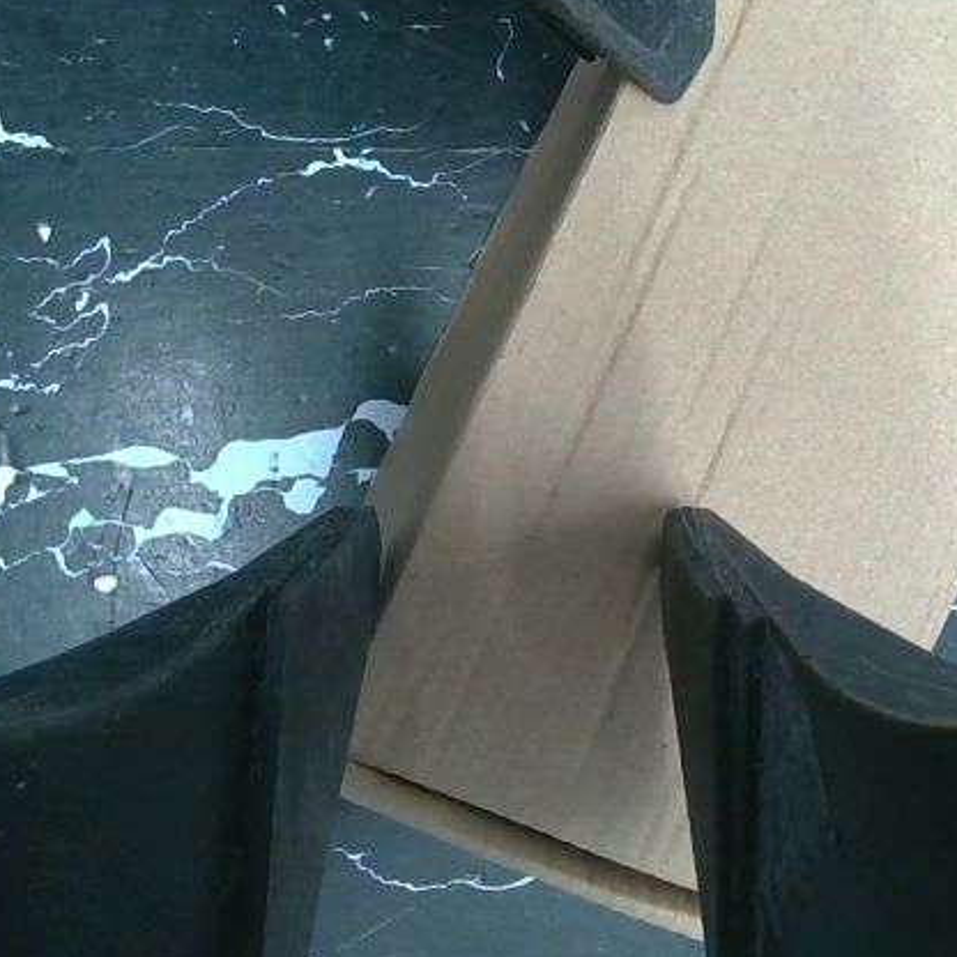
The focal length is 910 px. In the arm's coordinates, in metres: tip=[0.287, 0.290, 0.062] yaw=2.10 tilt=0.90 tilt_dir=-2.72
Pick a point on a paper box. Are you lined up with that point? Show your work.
Paper box: pixel (815, 325)
Going straight down, the gripper lands at: (513, 526)
Gap right in the image: about 0.051 m
Gap up in the image: about 0.033 m
Image right, in the arm's axes = (cos(yaw), sin(yaw)) = (cos(2.10), sin(2.10)) = (-0.505, 0.863)
Image up, in the arm's axes = (-sin(yaw), cos(yaw)) = (-0.863, -0.505)
Move = gap right * image right + gap up * image up = 0.051 * (-0.505, 0.863) + 0.033 * (-0.863, -0.505) = (-0.054, 0.027) m
Target = tip + move = (0.287, 0.290) + (-0.054, 0.027) = (0.233, 0.317) m
Distance to move = sqrt((-0.054)^2 + 0.027^2) = 0.060 m
Lined up (within 0.02 m)? 0.060 >= 0.02, so no
